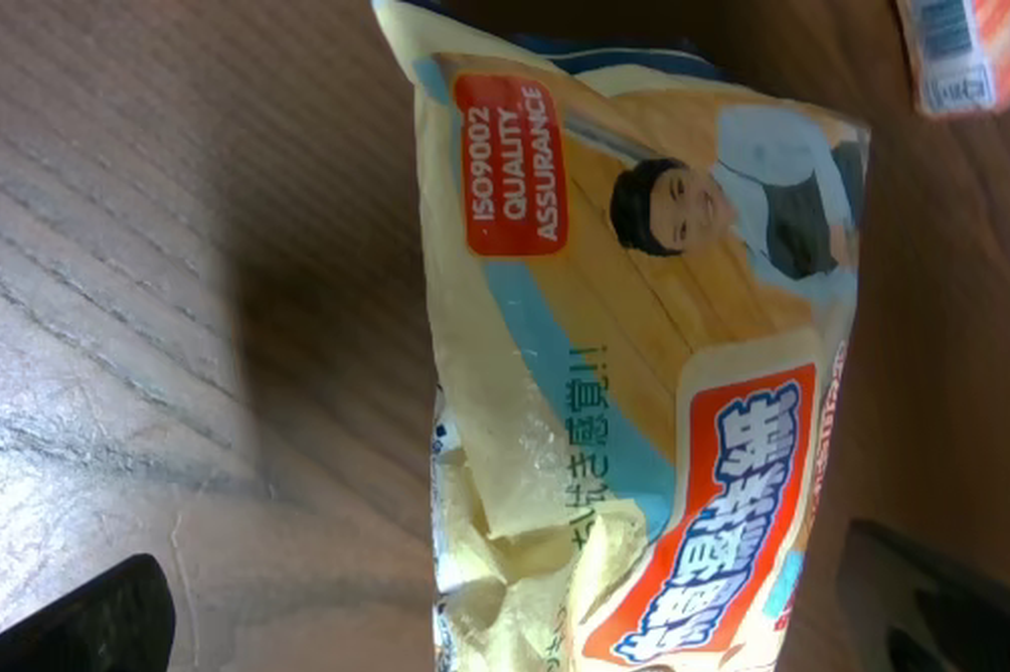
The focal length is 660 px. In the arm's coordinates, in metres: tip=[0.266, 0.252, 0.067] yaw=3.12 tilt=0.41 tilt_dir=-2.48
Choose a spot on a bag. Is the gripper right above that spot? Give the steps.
Bag: pixel (642, 192)
Spot straight below the gripper: (388, 447)
Offset right in the image ~ 0.034 m
Offset up in the image ~ 0.060 m
Image right, in the arm's axes = (cos(yaw), sin(yaw)) = (cos(3.12), sin(3.12)) = (-1.000, 0.022)
Image up, in the arm's axes = (-sin(yaw), cos(yaw)) = (-0.022, -1.000)
Move = offset right * image right + offset up * image up = 0.034 * (-1.000, 0.022) + 0.060 * (-0.022, -1.000) = (-0.035, -0.059) m
New position = tip + move = (0.266, 0.252) + (-0.035, -0.059) = (0.231, 0.193) m
Length of the move = sqrt((-0.035)**2 + (-0.059)**2) = 0.069 m
Lined up (within 0.02 m)? 0.069 >= 0.02, so no
